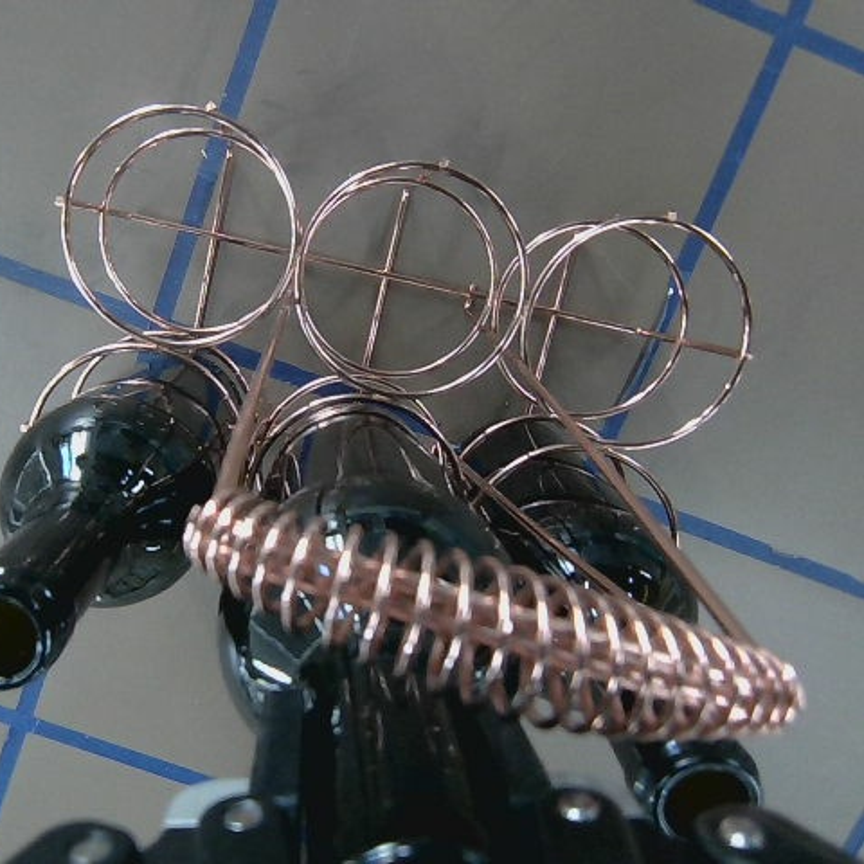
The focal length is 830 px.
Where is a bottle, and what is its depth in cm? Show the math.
Location: (99, 486)
Endpoints: (1, 487), (185, 570)
Size in pixels = √((185 - 1)² + (570 - 487)²) = 202 px
Real size ≈ 6.5 cm
Depth = focal length × real size / size in pixels = 830 × 6.5 / 202 = 26.7 cm
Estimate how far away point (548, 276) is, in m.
0.39
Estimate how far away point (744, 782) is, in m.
0.19
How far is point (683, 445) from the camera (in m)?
0.43
